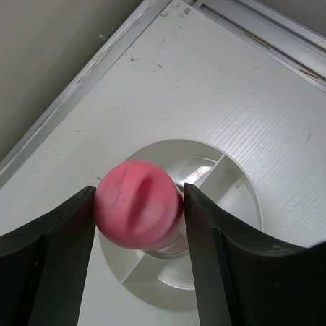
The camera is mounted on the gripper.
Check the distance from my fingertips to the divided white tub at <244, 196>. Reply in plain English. The gap from the gripper tips to the divided white tub at <244, 196> is around 20.9 centimeters.
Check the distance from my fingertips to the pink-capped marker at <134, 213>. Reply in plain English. The gap from the gripper tips to the pink-capped marker at <134, 213> is around 1.7 centimeters.
